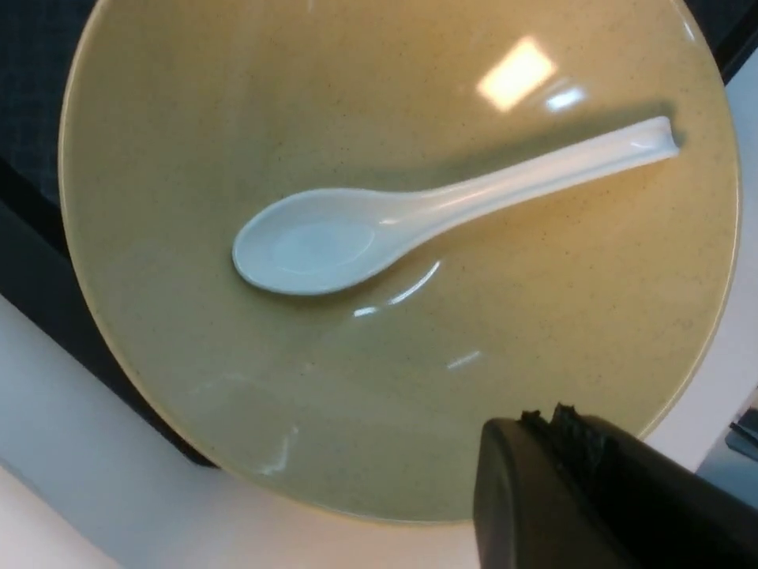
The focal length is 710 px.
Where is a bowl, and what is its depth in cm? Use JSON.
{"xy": [246, 101], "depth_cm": 27.9}
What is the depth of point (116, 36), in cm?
21.5
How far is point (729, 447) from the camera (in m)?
0.514
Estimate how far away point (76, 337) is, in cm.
26.9
